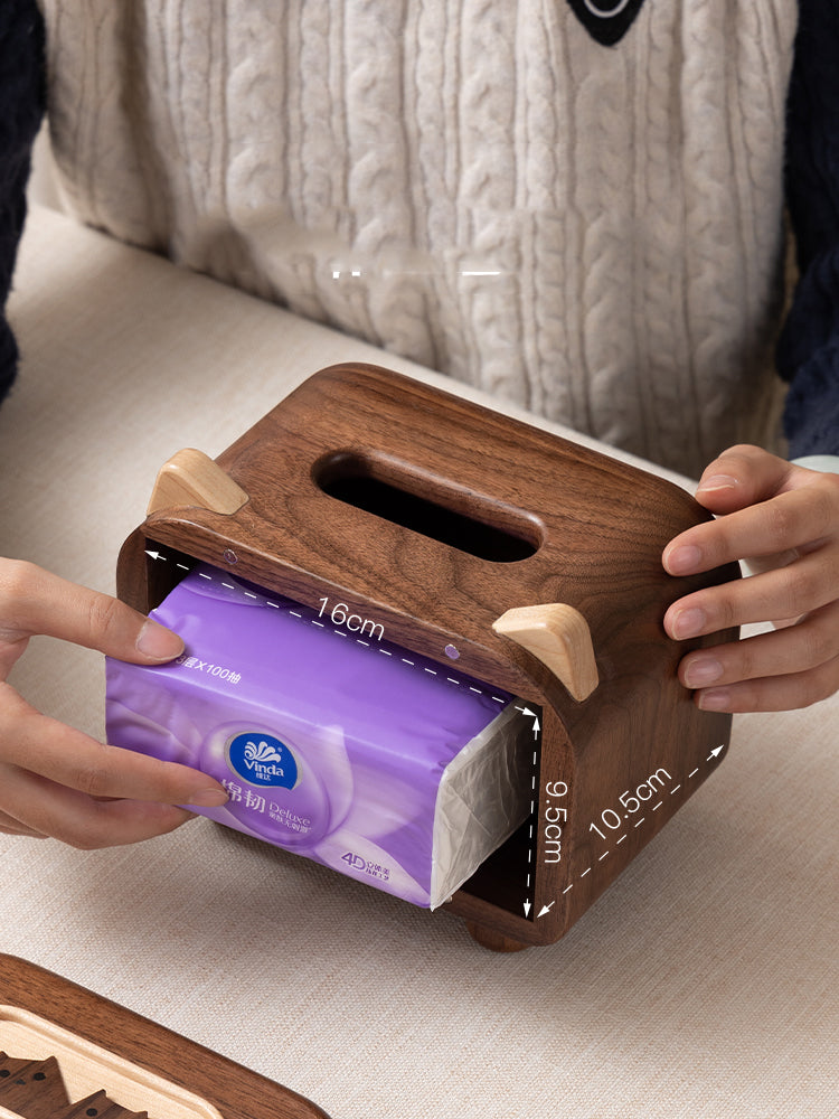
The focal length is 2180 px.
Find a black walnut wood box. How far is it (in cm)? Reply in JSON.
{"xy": [475, 598], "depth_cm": 70.3}
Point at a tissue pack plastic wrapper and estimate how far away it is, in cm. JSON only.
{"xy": [328, 737], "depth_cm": 69.4}
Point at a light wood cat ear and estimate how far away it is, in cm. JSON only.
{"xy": [555, 642], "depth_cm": 68.1}
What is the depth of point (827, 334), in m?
1.024
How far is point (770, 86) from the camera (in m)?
0.991
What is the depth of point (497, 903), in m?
0.747
